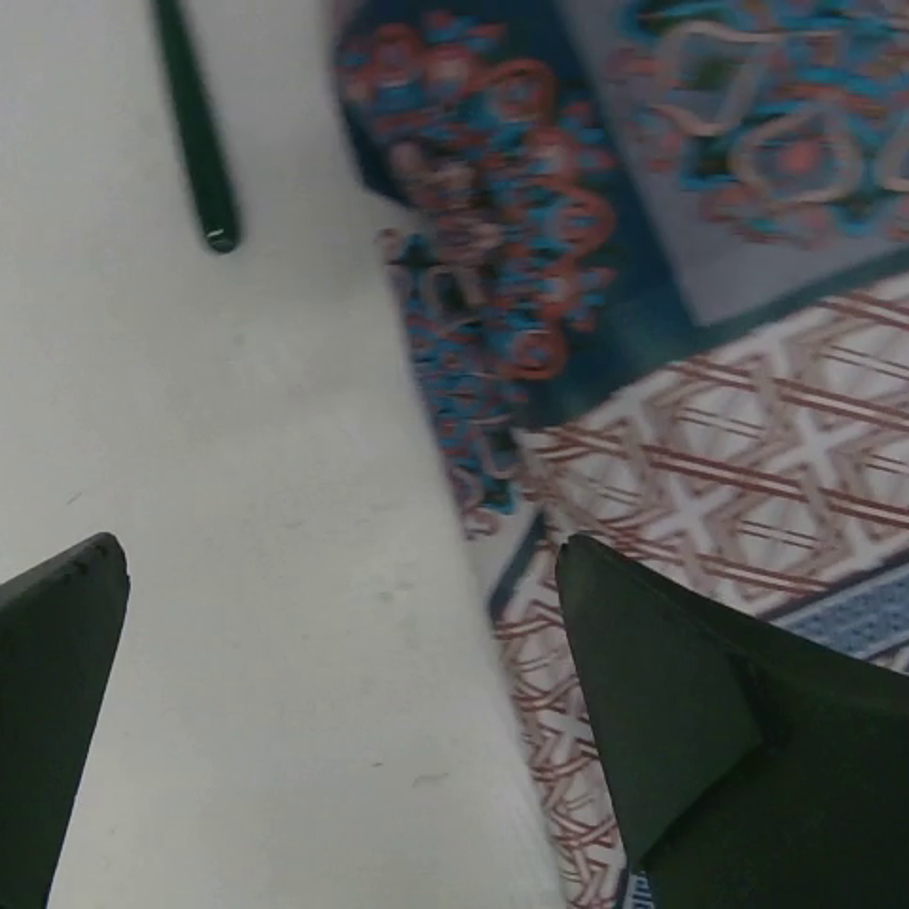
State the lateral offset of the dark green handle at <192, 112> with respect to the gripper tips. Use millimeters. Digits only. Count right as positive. -51
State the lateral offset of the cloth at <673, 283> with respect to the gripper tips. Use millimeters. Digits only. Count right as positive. 87
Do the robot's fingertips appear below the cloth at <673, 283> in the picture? yes
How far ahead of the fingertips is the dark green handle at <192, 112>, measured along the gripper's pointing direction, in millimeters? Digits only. 160
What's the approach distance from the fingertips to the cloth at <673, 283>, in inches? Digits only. 3.1
